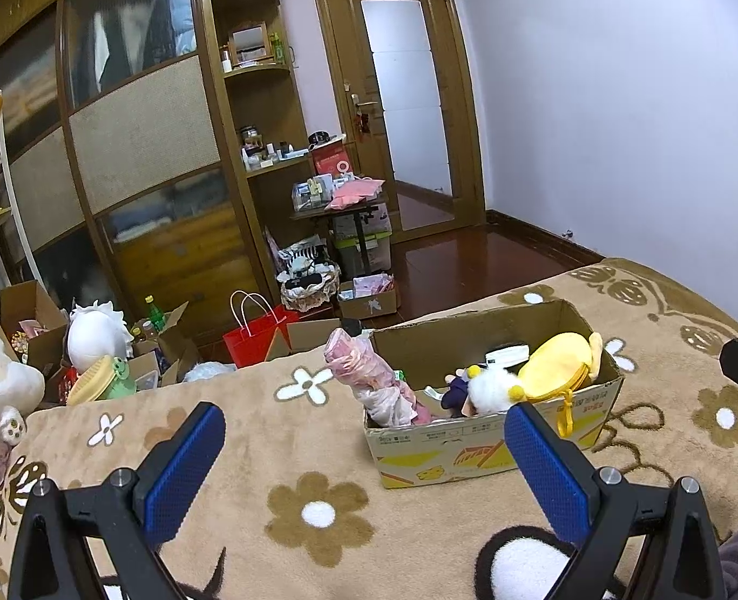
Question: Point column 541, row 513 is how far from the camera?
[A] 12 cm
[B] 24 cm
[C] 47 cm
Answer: B

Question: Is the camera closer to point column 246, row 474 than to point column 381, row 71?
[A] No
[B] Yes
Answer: B

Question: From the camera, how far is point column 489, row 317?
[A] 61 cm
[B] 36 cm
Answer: B

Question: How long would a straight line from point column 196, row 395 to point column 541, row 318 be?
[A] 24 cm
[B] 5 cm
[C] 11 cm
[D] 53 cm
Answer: D

